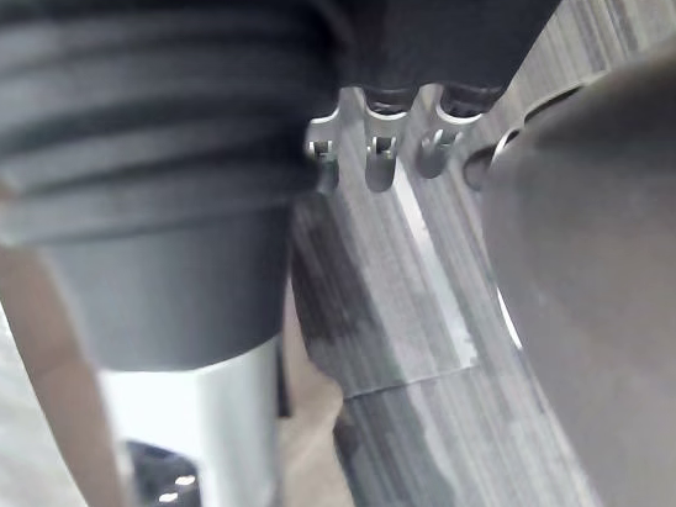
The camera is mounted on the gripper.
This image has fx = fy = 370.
[INFO] point 225,415 range from camera: 6.0 centimetres
[INFO] distance camera to point 572,41: 50.7 centimetres
[INFO] point 300,459 to point 569,286 depth separation: 26.3 centimetres
